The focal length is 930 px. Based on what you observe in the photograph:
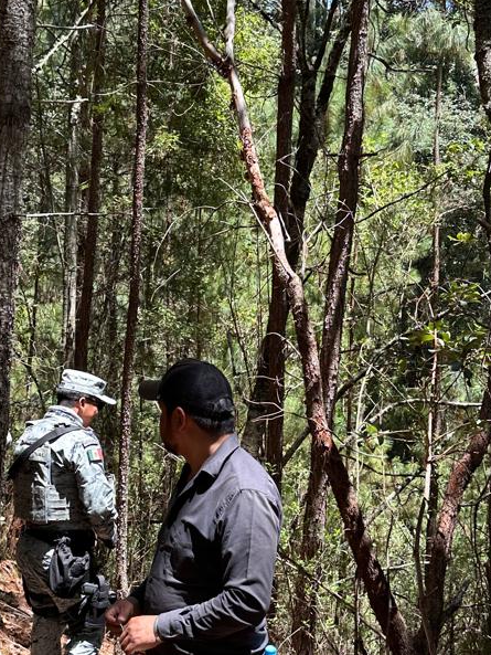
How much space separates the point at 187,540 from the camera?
301cm

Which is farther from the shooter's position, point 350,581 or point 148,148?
point 148,148

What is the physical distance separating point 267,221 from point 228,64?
1.10 meters

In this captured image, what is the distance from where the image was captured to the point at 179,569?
9.92 feet

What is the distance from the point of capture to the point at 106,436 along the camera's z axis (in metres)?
13.2

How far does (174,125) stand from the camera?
41.3 feet

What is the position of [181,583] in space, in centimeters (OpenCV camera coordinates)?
(-21, 84, 302)

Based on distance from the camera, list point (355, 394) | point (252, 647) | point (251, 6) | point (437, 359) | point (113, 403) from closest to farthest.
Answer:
point (252, 647)
point (113, 403)
point (437, 359)
point (355, 394)
point (251, 6)

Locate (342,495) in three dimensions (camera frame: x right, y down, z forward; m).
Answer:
(0.59, 1.03, 5.69)

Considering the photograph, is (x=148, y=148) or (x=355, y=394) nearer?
(x=355, y=394)

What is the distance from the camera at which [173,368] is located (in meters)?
3.17

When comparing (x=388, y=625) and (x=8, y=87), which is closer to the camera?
(x=8, y=87)

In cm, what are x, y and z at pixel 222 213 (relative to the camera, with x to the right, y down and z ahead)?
(-33, -159, 1315)

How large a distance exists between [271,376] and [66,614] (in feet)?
9.15

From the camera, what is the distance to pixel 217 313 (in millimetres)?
13355

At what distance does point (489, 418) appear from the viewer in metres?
6.49

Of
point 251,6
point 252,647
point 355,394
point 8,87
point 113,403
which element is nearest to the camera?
point 252,647

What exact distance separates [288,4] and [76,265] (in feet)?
21.6

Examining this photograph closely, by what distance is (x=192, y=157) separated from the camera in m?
12.9

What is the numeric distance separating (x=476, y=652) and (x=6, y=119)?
223 inches

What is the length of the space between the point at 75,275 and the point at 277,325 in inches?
260

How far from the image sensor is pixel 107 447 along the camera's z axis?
13.3 metres

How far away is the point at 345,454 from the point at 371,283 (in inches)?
114
